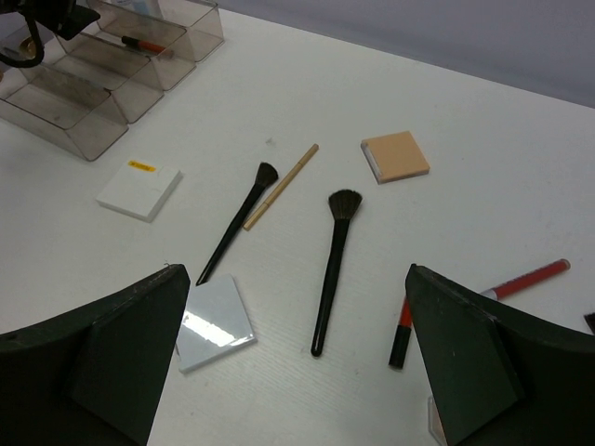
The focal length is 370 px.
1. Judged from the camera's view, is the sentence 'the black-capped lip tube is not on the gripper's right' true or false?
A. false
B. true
A
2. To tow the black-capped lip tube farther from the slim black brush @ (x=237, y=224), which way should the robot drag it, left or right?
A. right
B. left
A
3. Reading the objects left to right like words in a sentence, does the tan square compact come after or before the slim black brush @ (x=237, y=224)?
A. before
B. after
B
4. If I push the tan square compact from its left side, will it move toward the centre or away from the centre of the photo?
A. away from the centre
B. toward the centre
A
